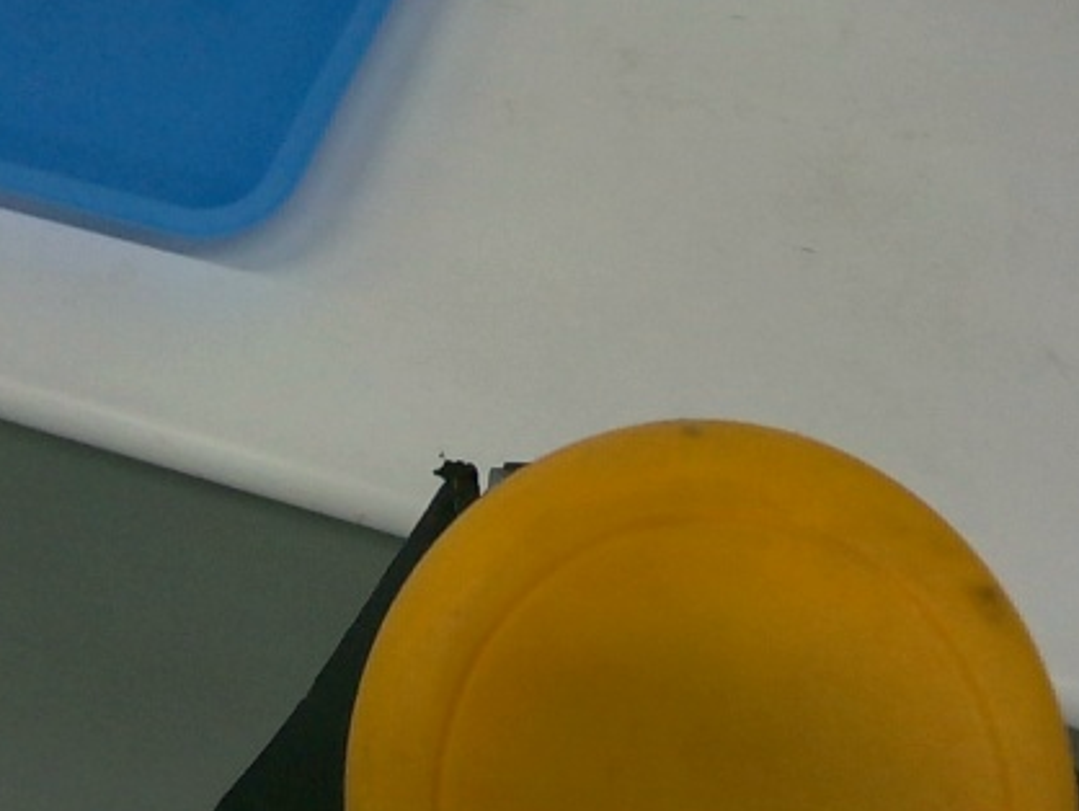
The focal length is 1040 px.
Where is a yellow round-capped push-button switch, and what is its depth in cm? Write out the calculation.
Position in the image: (713, 677)
Edge pixels: (373, 650), (1036, 650)
Size in pixels = 1036 − 373 = 663 px
True size ≈ 4.3 cm
Depth = focal length × true size ÷ size in pixels = 1040 × 4.3 ÷ 663 = 6.7 cm
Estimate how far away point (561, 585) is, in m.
0.067
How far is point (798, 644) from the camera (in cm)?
6.4
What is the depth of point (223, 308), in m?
0.396
